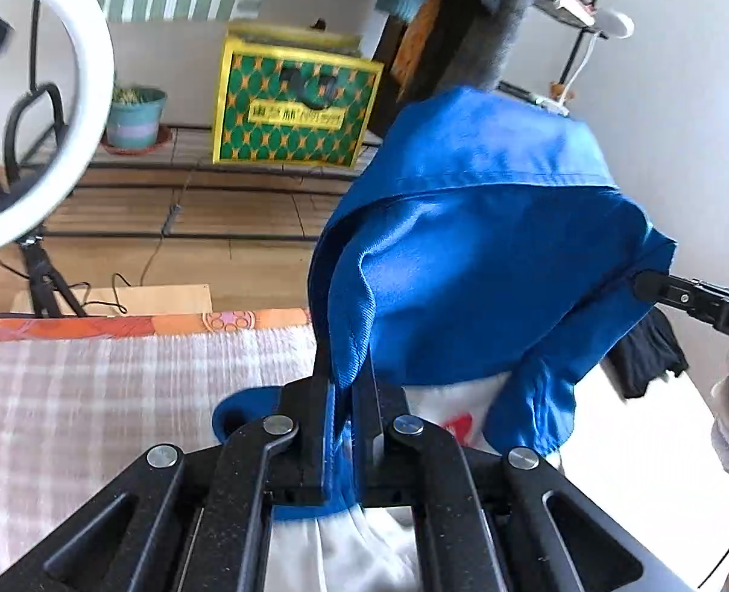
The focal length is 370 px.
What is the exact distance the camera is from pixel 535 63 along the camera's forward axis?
105.1cm

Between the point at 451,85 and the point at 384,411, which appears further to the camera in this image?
the point at 451,85

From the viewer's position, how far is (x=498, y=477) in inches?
2.73

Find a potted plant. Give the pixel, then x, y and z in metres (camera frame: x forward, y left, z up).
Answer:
(135, 118), at (0.599, 0.473, 0.358)

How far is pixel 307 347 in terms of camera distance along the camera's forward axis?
1.206 ft

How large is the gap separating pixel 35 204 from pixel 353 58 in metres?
0.650

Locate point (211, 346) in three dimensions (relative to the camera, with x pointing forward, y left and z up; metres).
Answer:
(0.336, 0.146, -0.051)

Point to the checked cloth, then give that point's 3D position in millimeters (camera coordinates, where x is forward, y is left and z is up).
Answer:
[97, 408], at (256, 230, -106)

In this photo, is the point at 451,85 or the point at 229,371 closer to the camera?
the point at 229,371

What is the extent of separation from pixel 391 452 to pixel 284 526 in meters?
0.224

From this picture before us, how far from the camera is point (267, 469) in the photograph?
66 millimetres

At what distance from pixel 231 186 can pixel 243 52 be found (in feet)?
1.605

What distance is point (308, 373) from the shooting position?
0.347 metres

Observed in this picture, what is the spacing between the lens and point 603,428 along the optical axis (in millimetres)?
386

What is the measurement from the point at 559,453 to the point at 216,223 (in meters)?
0.894

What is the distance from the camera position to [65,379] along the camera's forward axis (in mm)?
258

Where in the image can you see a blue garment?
(483,263)

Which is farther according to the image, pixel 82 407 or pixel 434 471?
pixel 82 407

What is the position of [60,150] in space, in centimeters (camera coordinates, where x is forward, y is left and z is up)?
(21.9, 25.8, 11.7)

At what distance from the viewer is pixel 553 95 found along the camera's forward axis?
0.905 metres
